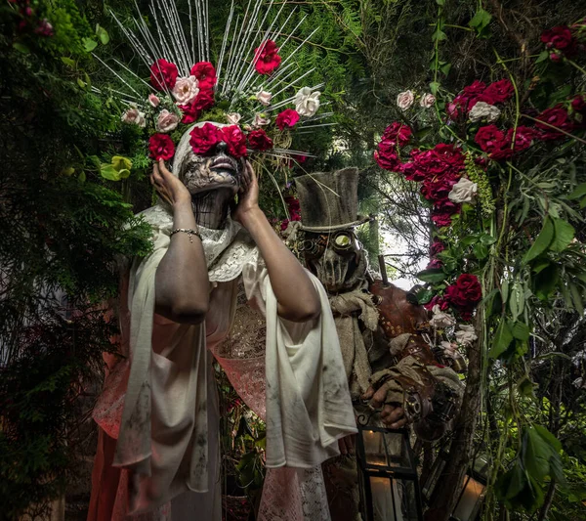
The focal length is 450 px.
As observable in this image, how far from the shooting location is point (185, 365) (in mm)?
1137

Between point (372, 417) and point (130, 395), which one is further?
point (372, 417)

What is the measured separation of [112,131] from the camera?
3.92 feet

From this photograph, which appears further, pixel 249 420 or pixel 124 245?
pixel 249 420

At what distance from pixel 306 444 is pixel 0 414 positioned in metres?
0.70

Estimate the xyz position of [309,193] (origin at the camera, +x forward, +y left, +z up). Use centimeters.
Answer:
(177, -6, 27)

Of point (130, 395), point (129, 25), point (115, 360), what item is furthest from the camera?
point (129, 25)

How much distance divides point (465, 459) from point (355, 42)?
1.59 m

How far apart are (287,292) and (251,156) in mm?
591

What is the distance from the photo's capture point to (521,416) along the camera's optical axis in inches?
46.8

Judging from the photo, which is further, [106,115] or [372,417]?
[372,417]

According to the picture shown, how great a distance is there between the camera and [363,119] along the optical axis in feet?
6.97

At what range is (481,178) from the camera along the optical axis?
1420mm

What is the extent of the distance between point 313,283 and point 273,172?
59cm

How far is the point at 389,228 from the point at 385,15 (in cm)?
136

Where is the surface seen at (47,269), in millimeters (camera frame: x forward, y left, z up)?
(978, 537, -19)

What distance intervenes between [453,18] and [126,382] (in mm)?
1730

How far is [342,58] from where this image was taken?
206 cm

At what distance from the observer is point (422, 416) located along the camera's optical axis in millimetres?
1465

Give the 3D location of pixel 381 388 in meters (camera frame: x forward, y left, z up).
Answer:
(1.53, -0.30, -0.44)

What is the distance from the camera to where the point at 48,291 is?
3.63ft

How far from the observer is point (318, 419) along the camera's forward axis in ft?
3.83

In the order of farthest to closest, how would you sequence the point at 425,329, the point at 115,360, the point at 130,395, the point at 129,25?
the point at 425,329
the point at 129,25
the point at 115,360
the point at 130,395
